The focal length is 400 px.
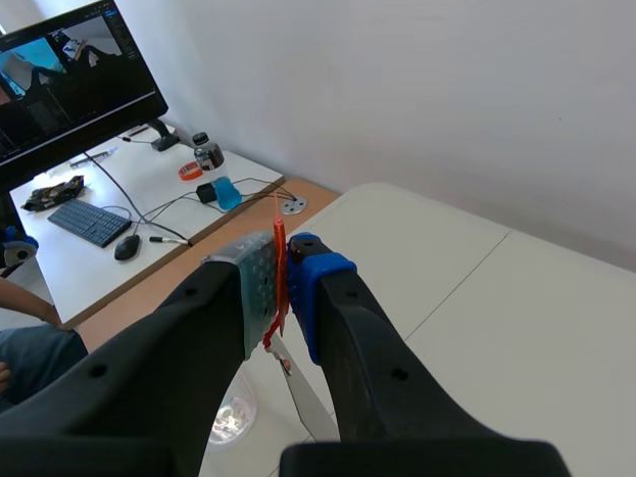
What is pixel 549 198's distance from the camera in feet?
2.049

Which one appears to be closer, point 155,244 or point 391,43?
point 391,43

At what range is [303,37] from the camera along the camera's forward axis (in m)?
0.830

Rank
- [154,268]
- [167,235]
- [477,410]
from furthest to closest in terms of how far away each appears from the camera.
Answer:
[167,235]
[154,268]
[477,410]

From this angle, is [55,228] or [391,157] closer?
[391,157]

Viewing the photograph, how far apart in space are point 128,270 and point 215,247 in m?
0.241

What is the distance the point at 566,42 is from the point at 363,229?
13.83 inches

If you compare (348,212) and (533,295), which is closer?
(533,295)

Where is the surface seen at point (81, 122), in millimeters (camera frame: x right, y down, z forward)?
(-767, -377, 1288)

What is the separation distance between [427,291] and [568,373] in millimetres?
170

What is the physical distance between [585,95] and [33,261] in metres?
3.038

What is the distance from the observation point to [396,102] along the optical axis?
74.8 cm

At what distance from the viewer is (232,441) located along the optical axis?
0.407 m

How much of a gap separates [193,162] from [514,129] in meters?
1.116

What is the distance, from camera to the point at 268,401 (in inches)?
17.26

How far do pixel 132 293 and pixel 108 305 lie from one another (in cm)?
6.3

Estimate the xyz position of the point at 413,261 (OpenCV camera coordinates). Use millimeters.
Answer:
(129, 32, 537)

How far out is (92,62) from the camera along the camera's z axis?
1.250 meters

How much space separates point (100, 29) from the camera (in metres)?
1.231

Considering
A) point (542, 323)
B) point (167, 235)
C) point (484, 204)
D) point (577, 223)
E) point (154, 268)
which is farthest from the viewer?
point (167, 235)

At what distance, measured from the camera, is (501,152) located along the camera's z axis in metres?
0.642

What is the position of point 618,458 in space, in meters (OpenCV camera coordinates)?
(0.247, 0.181, 0.321)

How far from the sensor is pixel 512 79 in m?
0.557
